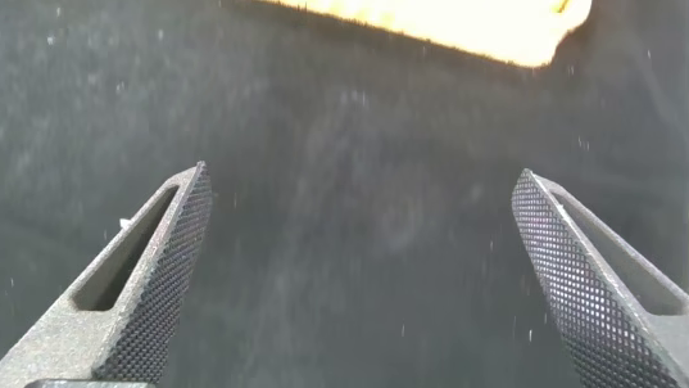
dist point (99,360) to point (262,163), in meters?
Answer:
0.332 m.
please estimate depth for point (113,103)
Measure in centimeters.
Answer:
41.2 cm.
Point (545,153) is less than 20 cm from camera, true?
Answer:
No.
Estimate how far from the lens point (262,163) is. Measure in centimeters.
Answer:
39.7 cm.
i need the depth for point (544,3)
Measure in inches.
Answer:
16.3 in.
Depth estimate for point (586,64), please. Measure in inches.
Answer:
17.3 in.
